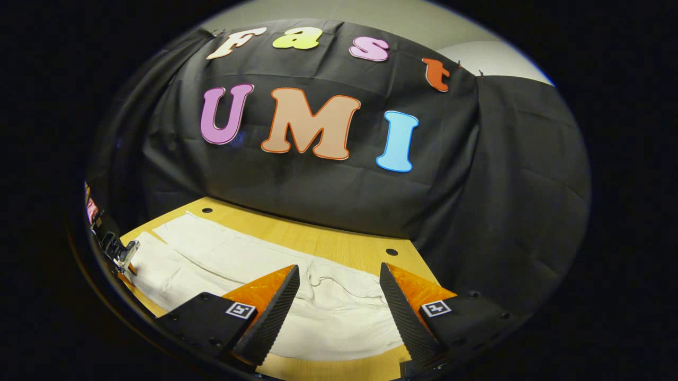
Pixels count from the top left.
What is the direct line distance between the surface at (387, 235) and the black cloth wall @ (476, 211)?
Answer: Around 18.2 inches
Find the depth of the black cloth wall @ (476, 211).
Answer: Around 23.5 inches
I'm trying to tell which is farther from the camera, the surface at (387, 235) or the surface at (338, 156).
Answer: The surface at (387, 235)
Camera distance of the surface at (478, 168)?
Answer: Around 24.6 inches
What's the straight distance from the surface at (306, 200) over to the surface at (338, 156)?
Answer: Around 9.4 inches
How far away from the viewer does the surface at (437, 127) sit?
Answer: Around 24.6 inches
Give an estimate of the distance between the surface at (393, 199) and the surface at (442, 109).
Answer: Around 22.2 inches
What's the depth to the surface at (393, 199)?
Answer: Around 26.9 inches
